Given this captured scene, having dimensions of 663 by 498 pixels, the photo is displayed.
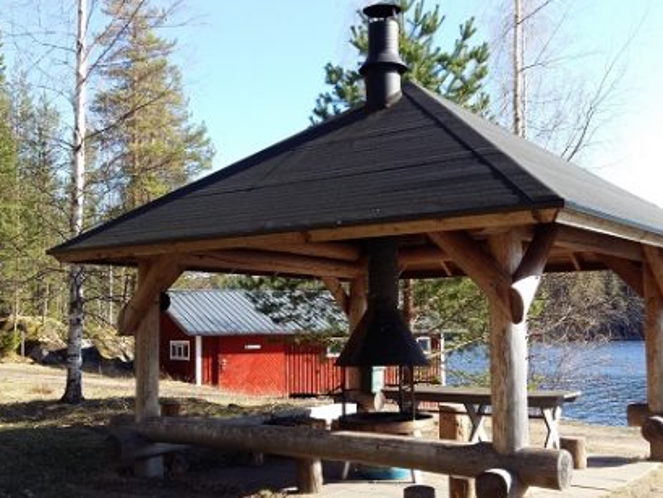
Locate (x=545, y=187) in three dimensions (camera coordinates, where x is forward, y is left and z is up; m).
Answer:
(5.70, -1.44, 0.42)

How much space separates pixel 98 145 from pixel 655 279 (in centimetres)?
1849

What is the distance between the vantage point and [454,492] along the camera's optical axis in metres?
6.94

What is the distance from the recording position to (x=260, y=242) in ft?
22.7

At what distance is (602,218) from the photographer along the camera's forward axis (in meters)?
6.08

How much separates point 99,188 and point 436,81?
8066 mm

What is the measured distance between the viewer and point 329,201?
6805mm

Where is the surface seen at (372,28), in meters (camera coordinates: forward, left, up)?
(9.18, -0.44, 2.43)

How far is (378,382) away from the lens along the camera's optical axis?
1111 centimetres

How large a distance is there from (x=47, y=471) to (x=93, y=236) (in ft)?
8.58

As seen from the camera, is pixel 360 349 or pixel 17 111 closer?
pixel 360 349

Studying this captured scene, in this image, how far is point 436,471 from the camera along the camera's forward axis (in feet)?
21.9

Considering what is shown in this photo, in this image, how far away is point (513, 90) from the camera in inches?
681

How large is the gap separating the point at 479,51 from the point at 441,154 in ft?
24.8

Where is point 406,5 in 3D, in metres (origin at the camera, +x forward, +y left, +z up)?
(14.14, -1.25, 4.12)

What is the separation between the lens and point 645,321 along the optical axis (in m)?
10.1

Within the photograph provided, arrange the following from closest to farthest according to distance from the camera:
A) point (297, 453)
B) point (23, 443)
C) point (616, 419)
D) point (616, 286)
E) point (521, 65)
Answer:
point (297, 453), point (23, 443), point (521, 65), point (616, 419), point (616, 286)

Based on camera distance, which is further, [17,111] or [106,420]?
[17,111]

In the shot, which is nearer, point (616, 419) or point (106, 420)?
point (106, 420)

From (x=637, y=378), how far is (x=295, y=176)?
36.8 m

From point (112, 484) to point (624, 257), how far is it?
6051 millimetres

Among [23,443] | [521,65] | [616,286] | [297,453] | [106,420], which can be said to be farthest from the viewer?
[616,286]

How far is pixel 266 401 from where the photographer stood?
17654mm
